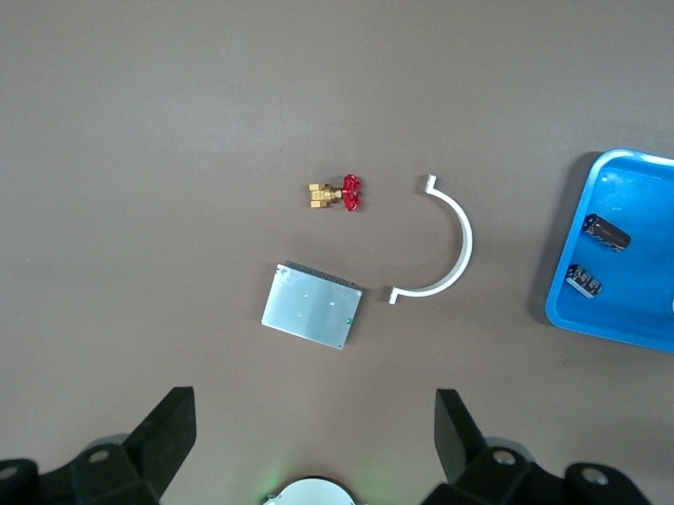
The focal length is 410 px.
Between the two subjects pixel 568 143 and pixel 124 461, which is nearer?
pixel 124 461

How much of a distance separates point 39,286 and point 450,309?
0.67 metres

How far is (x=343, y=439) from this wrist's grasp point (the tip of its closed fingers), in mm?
582

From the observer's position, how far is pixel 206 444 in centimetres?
70.8

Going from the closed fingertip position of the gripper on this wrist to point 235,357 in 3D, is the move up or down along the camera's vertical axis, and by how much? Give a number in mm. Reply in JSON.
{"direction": "down", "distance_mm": 103}

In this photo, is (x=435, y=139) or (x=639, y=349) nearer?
(x=435, y=139)

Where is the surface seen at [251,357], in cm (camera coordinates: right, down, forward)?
(-14.7, 16.5, 67.0)

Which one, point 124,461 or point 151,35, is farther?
point 151,35

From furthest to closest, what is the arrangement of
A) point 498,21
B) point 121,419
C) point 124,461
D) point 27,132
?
point 121,419
point 27,132
point 498,21
point 124,461

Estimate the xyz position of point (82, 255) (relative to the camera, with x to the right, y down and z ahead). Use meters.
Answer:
(-0.415, -0.003, 0.652)

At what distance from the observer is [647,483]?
2.214 ft

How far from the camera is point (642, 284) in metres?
0.61

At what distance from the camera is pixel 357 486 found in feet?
2.32

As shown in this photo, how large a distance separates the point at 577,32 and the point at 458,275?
36.5cm

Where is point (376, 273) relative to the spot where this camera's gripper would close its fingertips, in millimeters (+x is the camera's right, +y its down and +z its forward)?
(66, -38, 465)

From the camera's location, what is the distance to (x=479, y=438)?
117 mm

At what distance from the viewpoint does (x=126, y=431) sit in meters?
0.71

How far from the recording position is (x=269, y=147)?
601 millimetres

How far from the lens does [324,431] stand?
69.0 cm

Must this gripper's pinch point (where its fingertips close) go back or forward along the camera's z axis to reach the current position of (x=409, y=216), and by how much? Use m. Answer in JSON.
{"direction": "forward", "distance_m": 0.444}

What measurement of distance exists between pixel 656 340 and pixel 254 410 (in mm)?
635

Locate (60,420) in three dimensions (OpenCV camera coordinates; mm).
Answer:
(-495, 289, 715)

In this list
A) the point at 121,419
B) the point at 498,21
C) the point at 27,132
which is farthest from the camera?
the point at 121,419

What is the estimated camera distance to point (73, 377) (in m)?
0.70

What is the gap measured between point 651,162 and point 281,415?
0.67 m

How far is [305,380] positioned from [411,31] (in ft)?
1.80

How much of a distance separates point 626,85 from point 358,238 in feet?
1.39
